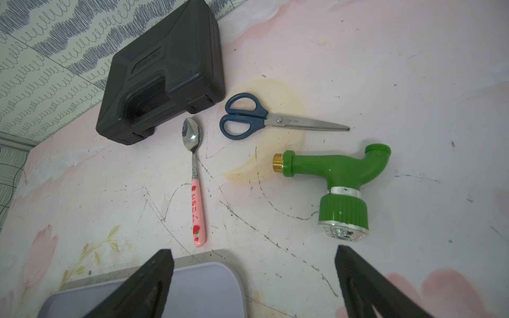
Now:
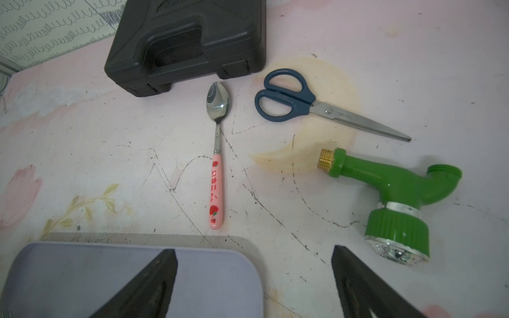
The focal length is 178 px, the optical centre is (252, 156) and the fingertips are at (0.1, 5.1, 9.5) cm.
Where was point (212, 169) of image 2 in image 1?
[192, 193]
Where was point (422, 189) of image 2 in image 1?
[357, 170]
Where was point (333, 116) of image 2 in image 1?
[284, 124]
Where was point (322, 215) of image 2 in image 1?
[287, 212]
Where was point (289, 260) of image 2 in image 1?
[265, 260]
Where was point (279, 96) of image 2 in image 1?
[238, 117]
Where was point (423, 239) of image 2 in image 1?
[359, 214]
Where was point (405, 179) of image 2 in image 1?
[344, 164]
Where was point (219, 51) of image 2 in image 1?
[182, 93]
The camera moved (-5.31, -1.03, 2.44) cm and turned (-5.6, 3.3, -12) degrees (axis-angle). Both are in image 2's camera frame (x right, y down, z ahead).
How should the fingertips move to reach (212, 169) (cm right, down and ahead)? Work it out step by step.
In image 1: (192, 193)
Lens distortion: small
Corrected for the turn = (192, 193) rotated by (5.6, -3.3, 12) degrees = (177, 161)
Disparity in x = 177 - 212 = -35 px
Pixels from centre = 177 - 252 = -75 px
Depth = (focal length * move right - pixels from centre * move ahead) / disparity = (178 * (-5.31) - (-75) * 2.44) / (-35) = (-945.18 - (-183)) / (-35) = -762.18 / (-35) = 21.8 cm
Right of the camera = (x - centre x) * depth / focal length = (212 - 252) * 21.8 / 178 = -4.9 cm
Down from the camera = (y - centre y) * depth / focal length = (169 - 156) * 21.8 / 178 = 1.6 cm
Offset = (right, down, depth) - fingertips = (-4.9, 1.6, 21.8) - (0.1, 5.1, 9.5) = (-5.0, -3.5, 12.3) cm
Would closing now pinch that exact spot? no
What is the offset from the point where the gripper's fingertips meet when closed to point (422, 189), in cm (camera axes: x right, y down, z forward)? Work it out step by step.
In image 1: (357, 170)
Lens distortion: small
Corrected for the turn = (357, 170) rotated by (5.6, -3.3, 12) degrees = (340, 172)
Disparity in x = 340 - 422 = -82 px
Pixels from centre = 340 - 252 = 88 px
Depth = (focal length * move right - pixels from centre * move ahead) / disparity = (178 * (-5.31) - 88 * 2.44) / (-82) = (-945.18 - 214.72) / (-82) = -1159.9 / (-82) = 14.1 cm
Right of the camera: about 13.5 cm
Down from the camera: about 2.4 cm
Offset = (right, down, depth) - fingertips = (13.5, 2.4, 14.1) - (0.1, 5.1, 9.5) = (13.4, -2.7, 4.6) cm
Would closing now pinch that exact spot? no
